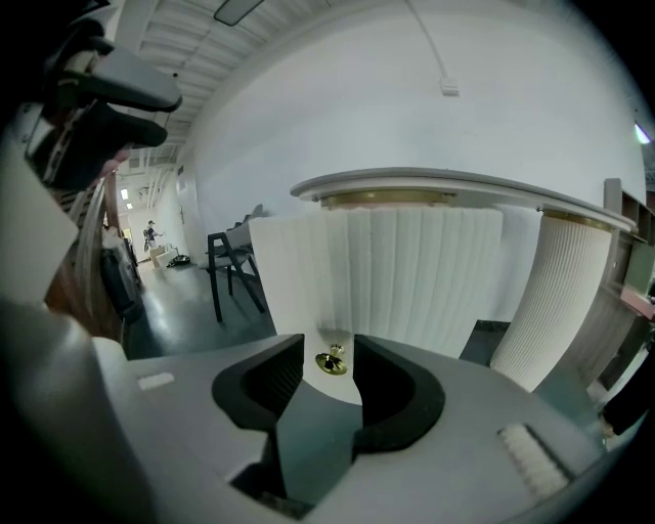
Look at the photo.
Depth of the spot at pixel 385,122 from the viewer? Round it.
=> 60 cm
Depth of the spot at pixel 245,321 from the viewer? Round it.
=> 94 cm
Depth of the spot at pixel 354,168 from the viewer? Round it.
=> 76 cm
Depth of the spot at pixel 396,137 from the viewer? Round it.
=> 61 cm
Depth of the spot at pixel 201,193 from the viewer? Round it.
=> 164 cm
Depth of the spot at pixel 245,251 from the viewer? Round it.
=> 105 cm
